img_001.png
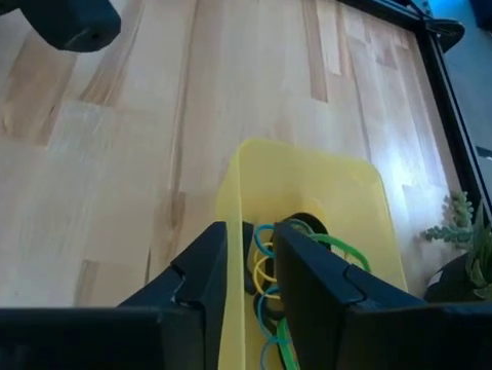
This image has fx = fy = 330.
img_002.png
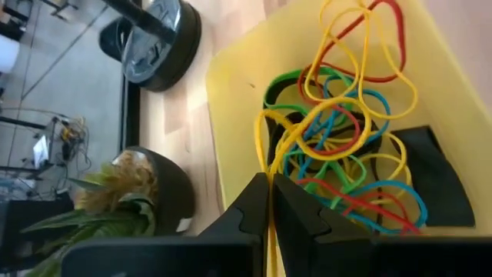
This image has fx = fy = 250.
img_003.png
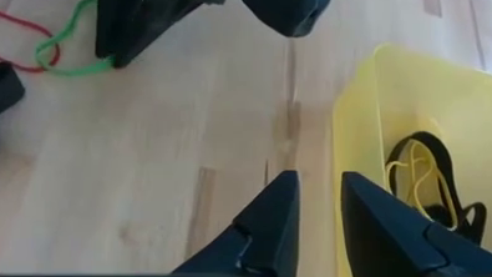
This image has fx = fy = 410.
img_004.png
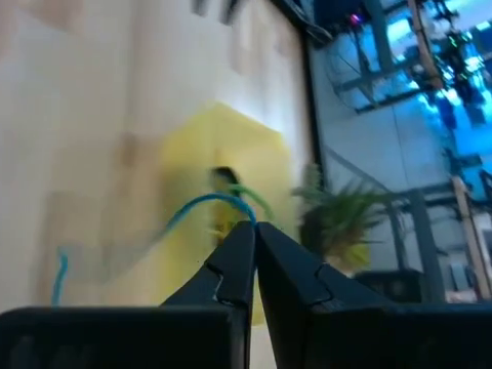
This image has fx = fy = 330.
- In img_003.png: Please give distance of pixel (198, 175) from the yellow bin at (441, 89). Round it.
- The distance is about 0.19m.
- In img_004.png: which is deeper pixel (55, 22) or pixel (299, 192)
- Pixel (299, 192), by depth.
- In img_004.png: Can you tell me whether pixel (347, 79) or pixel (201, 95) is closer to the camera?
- Pixel (201, 95) is nearer.
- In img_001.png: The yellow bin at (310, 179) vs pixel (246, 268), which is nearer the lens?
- Pixel (246, 268) is nearer the lens.
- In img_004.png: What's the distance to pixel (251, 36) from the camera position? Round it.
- Maybe 0.50m.
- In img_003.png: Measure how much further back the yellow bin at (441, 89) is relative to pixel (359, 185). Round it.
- The yellow bin at (441, 89) is 0.20m farther back.
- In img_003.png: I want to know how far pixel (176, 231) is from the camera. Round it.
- The depth is 0.24m.
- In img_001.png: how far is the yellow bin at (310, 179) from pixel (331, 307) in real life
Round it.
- My estimate is 0.23m.
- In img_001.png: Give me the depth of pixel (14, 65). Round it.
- Somewhere near 0.26m.
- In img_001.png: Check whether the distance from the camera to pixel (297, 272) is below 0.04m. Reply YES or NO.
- NO
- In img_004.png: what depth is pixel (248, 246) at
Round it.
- Depth: 0.09m.
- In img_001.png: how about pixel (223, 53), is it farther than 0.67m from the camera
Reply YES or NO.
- NO
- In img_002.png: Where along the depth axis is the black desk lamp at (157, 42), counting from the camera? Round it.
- Maybe 0.30m.
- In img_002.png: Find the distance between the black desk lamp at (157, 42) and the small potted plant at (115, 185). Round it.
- I get 0.20m.
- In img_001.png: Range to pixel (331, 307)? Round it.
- Maybe 0.07m.
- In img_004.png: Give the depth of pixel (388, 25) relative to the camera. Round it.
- It's 3.46m away.
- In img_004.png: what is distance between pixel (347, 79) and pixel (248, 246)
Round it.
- Roughly 3.69m.
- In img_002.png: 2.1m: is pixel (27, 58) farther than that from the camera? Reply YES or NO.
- YES
